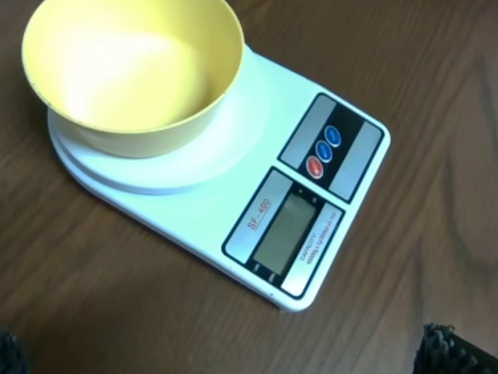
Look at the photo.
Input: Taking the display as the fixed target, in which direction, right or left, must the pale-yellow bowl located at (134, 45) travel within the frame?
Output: Right.
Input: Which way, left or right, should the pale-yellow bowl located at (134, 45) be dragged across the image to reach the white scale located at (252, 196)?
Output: Right.
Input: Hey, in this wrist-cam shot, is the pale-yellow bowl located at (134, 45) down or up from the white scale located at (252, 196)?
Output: Up.
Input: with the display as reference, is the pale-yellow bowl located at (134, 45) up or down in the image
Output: Up.
